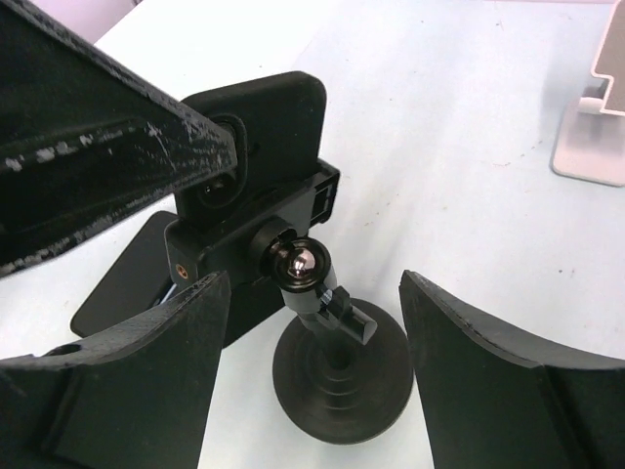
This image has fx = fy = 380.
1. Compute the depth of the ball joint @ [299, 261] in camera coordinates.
Along the camera's viewing axis, the ball joint @ [299, 261] is 16.6 cm out.
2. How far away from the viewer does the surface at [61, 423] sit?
The distance from the camera to the surface at [61, 423] comes out to 5.7 cm.
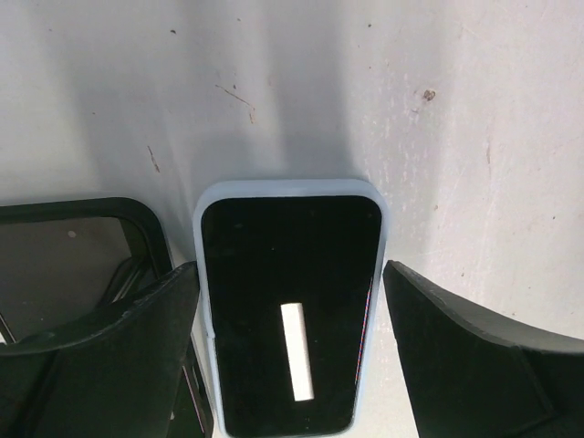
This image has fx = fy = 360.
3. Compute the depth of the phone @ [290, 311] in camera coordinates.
Along the camera's viewing axis, the phone @ [290, 311] is 15.8 cm out.
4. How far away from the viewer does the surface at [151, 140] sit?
The distance from the camera to the surface at [151, 140] comes out to 13.0 cm.
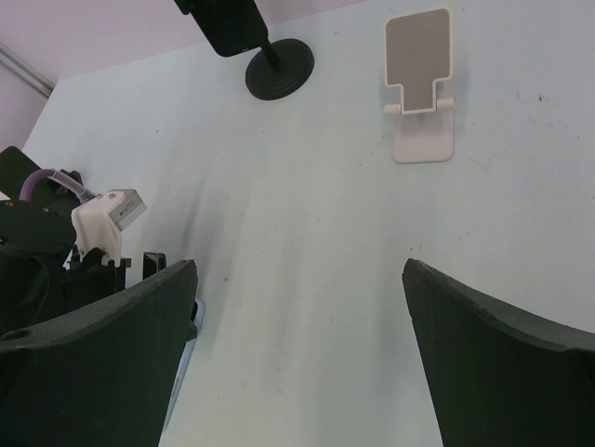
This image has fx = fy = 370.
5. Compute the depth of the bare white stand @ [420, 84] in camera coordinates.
Along the camera's viewing axis, the bare white stand @ [420, 84] is 35.7 cm out.
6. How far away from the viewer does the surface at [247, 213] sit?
The distance from the camera to the surface at [247, 213] comes out to 47.2 cm.
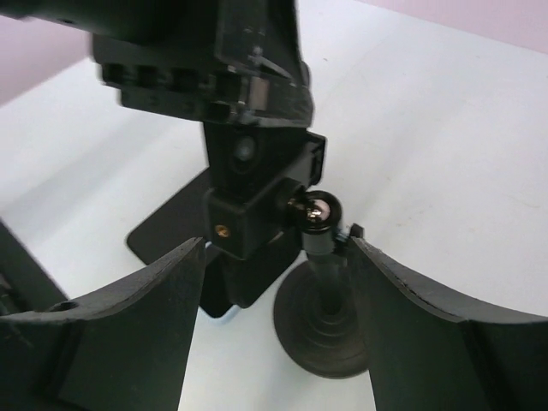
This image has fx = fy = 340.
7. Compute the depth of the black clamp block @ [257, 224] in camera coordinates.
Along the camera's viewing axis, the black clamp block @ [257, 224] is 16.3 cm out.
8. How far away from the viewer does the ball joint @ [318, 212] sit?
The distance from the camera to the ball joint @ [318, 212] comes out to 16.7 cm.
